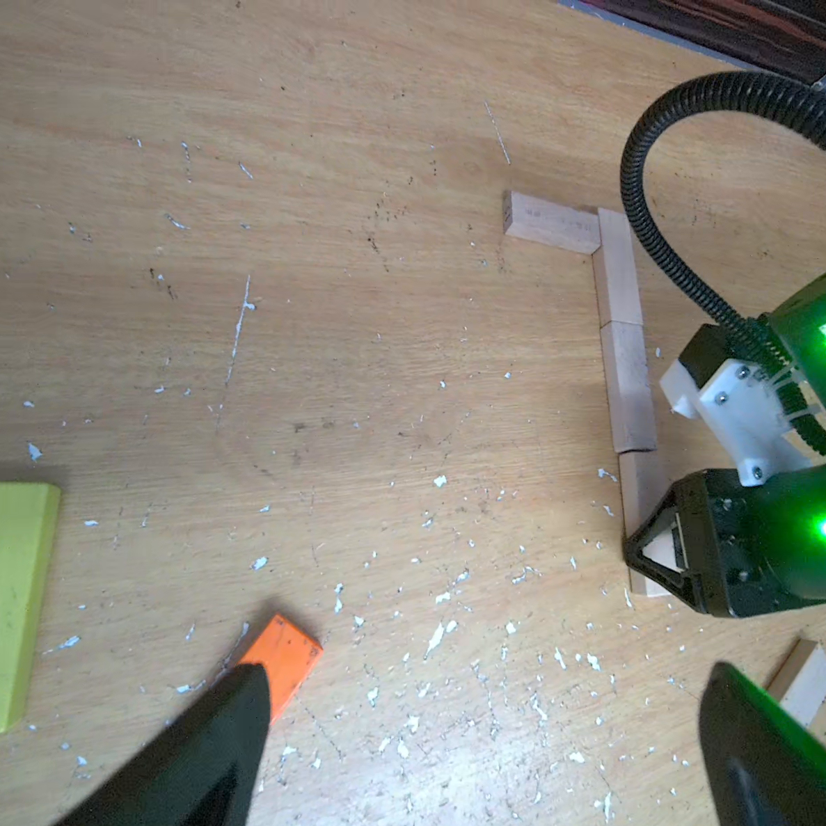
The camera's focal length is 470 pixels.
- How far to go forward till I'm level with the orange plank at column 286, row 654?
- 8.7 centimeters.
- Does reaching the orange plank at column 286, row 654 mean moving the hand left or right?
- Left.
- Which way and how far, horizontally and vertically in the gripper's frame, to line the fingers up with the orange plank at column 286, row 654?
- 8.7 centimeters left and 10.1 centimeters down.
